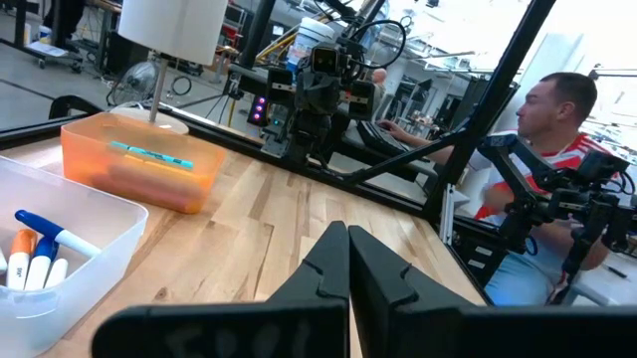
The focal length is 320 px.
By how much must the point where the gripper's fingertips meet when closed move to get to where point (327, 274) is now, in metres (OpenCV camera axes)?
(-0.009, 0.001, -0.040)

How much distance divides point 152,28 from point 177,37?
0.116 ft

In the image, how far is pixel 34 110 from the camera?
1.89m

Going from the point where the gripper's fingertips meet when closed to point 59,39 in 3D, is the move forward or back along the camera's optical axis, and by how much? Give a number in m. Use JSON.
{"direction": "forward", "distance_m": 2.820}

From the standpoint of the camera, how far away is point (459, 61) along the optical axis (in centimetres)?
321.6

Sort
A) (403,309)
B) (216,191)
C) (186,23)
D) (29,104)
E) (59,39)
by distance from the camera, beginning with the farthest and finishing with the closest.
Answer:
(59,39)
(29,104)
(186,23)
(216,191)
(403,309)

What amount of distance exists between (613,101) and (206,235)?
382.3 centimetres

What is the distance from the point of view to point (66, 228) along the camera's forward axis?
272mm

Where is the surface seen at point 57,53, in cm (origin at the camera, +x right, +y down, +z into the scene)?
(-224.4, -109.5, 270.9)

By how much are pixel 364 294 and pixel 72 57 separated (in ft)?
12.12

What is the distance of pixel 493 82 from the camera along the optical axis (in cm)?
66.9

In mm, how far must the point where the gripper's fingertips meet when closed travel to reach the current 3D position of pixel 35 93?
2761

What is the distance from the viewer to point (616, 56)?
3002 mm

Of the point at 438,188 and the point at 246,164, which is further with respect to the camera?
the point at 438,188

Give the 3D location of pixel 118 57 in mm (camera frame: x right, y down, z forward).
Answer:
(-1874, -1157, 2955)

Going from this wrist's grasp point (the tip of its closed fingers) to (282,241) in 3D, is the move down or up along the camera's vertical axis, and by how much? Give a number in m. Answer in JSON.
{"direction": "down", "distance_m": 0.050}

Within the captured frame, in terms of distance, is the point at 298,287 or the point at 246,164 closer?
the point at 298,287

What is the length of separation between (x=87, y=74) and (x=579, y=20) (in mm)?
4503

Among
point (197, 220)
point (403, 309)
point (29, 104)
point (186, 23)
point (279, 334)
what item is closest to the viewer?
point (279, 334)

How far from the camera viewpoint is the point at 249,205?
0.42 m

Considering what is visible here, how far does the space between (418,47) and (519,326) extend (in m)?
3.69

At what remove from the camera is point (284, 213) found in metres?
0.43

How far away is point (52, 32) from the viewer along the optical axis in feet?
9.55

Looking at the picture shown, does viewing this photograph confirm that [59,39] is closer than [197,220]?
No

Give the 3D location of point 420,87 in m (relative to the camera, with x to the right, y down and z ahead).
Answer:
(0.991, -0.949, 3.211)

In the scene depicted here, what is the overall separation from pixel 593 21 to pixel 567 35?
0.21m

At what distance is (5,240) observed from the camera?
0.25 m
